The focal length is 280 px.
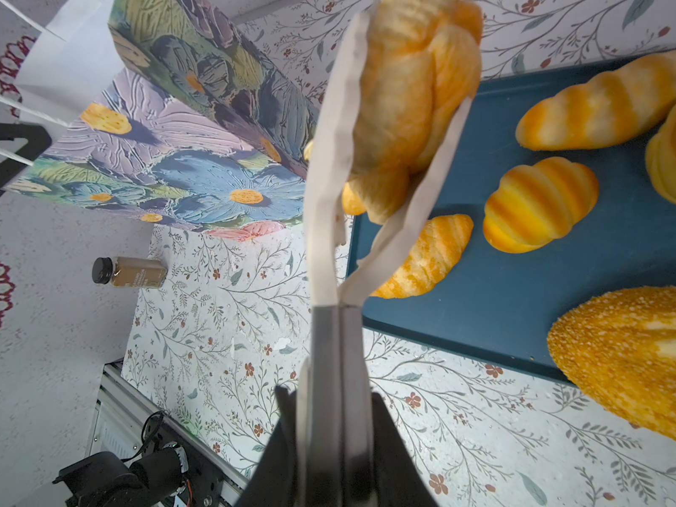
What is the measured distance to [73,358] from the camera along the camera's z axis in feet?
1.92

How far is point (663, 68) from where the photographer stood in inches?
8.43

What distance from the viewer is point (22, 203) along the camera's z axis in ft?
1.60

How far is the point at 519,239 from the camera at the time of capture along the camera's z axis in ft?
0.82

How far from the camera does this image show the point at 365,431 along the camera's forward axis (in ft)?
0.21

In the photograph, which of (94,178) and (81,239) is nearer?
(94,178)

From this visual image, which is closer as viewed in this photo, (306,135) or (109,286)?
(306,135)

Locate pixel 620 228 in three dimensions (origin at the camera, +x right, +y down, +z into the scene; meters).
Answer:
(0.241, -0.020, 0.241)

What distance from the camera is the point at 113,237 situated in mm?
610

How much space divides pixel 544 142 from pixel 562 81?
73 mm

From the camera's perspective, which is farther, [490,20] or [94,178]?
[490,20]

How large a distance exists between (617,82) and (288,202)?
31.3 centimetres

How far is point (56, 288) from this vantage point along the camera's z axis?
54.6 centimetres

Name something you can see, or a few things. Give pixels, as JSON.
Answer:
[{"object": "golden croissant-shaped fake bread", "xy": [404, 88]}]

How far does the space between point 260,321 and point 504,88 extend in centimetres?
41.5

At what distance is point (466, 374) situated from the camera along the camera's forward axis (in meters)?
0.29

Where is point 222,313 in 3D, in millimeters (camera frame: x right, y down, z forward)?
(-192, 93, 474)

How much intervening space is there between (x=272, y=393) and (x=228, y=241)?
241 mm
